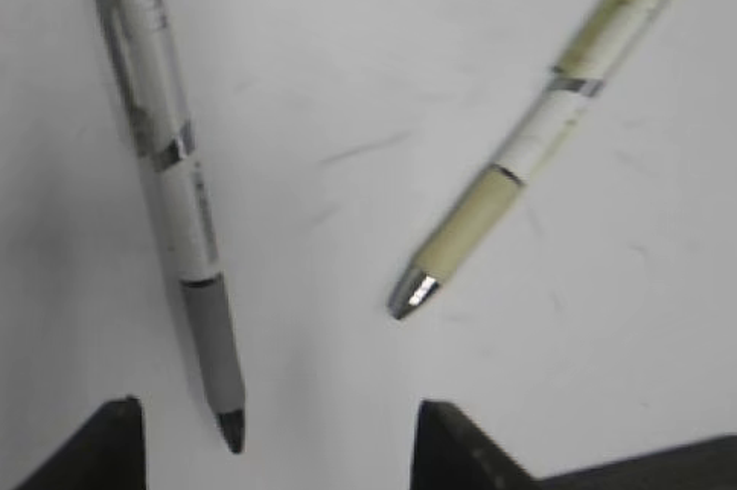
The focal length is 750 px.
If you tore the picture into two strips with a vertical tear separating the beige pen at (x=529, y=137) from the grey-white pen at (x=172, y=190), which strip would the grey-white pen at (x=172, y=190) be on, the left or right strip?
left
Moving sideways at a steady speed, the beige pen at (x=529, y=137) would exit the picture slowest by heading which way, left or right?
left
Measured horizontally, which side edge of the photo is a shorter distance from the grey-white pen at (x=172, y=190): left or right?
left
